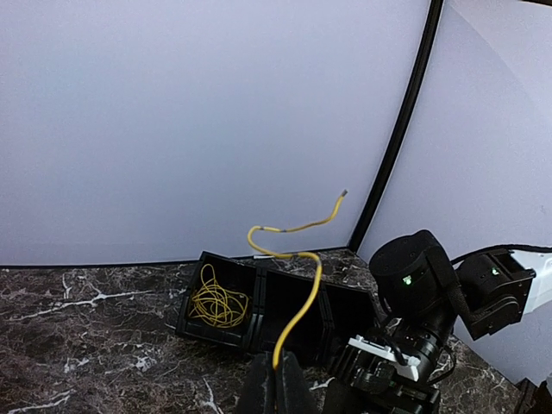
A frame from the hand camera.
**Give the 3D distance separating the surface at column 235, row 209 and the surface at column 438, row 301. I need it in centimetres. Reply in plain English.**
A string stretched from the surface at column 235, row 209 to the surface at column 438, row 301 would measure 52.1 cm.

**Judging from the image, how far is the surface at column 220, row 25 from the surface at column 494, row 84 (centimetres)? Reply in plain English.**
Measured point to point, the surface at column 220, row 25 and the surface at column 494, row 84 are 72.2 cm apart.

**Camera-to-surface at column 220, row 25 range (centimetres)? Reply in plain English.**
The surface at column 220, row 25 lies at roughly 47.6 cm from the camera.

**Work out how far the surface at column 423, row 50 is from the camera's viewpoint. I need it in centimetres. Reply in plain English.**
Along the camera's viewing axis, the surface at column 423, row 50 is 75.8 cm out.

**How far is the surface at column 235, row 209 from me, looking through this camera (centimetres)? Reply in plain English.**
The surface at column 235, row 209 appears at a camera distance of 69.1 cm.

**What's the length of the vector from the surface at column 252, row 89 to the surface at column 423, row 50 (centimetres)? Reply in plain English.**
Between the surface at column 252, row 89 and the surface at column 423, row 50, the distance is 61.0 cm.

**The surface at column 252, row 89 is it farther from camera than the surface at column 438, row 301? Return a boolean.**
true

